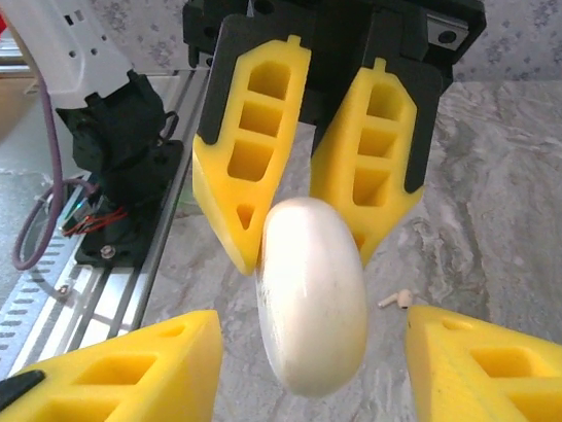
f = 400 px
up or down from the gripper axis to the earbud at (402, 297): down
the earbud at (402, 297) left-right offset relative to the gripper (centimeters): 8 right
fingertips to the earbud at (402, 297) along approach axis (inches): 8
